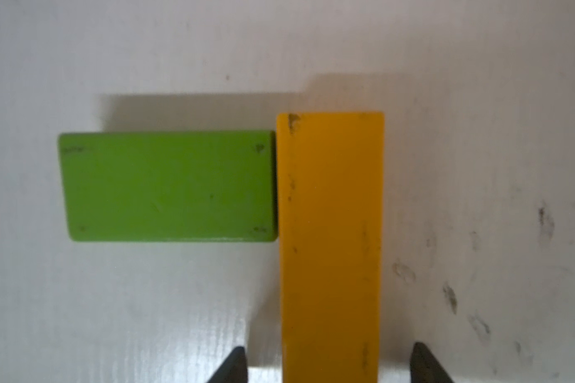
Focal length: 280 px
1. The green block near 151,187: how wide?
Approx. 0.027 metres
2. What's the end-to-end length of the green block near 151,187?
Approx. 0.056 metres
